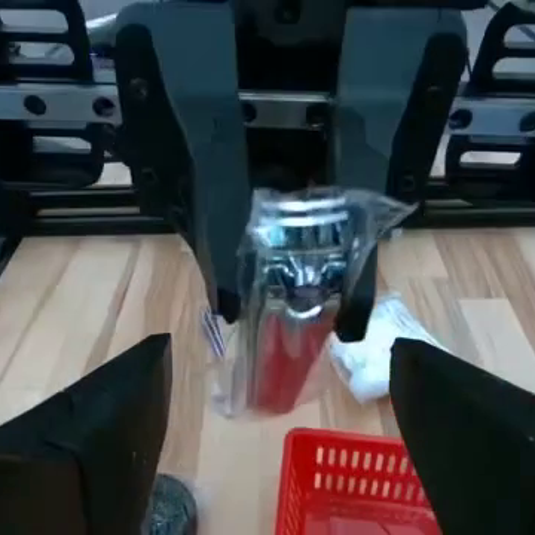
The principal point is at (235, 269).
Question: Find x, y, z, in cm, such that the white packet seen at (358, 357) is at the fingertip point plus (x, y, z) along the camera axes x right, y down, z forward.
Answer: (8.3, 4.8, 25.7)

